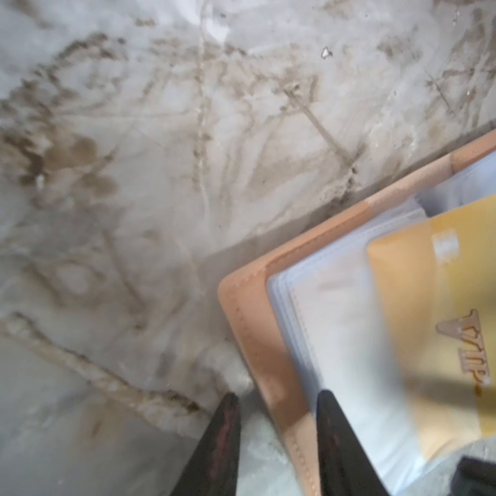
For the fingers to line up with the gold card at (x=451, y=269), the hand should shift 6 centimeters to the right.
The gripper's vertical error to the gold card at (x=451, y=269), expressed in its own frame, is 3 centimeters up.
